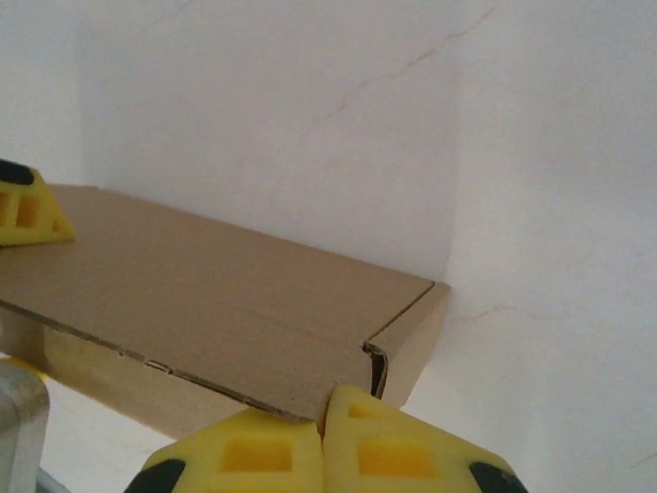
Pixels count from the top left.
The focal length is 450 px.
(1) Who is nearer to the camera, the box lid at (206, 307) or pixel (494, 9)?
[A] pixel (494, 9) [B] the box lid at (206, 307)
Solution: B
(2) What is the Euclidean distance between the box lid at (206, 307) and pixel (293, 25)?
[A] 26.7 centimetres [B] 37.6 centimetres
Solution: A
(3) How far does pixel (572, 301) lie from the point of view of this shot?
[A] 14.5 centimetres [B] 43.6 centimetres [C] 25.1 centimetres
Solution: C
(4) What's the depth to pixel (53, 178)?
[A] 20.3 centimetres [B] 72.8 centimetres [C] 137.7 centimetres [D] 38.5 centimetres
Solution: D
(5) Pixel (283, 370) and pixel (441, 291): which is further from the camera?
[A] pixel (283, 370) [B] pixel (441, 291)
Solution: B
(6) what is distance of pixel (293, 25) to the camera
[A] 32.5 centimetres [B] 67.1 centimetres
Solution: A
